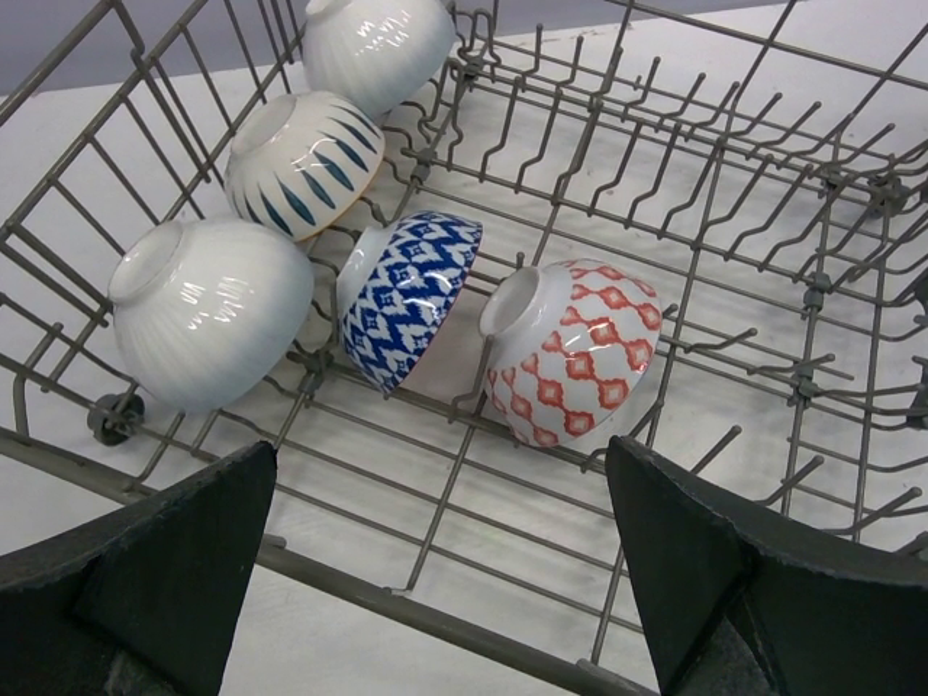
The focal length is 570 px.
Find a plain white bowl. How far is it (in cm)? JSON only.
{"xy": [210, 296], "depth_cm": 27.4}
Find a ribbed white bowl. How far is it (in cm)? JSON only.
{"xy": [371, 51], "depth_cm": 36.5}
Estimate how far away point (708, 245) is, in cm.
39.1
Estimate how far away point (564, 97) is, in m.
0.423
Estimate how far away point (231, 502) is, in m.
0.119
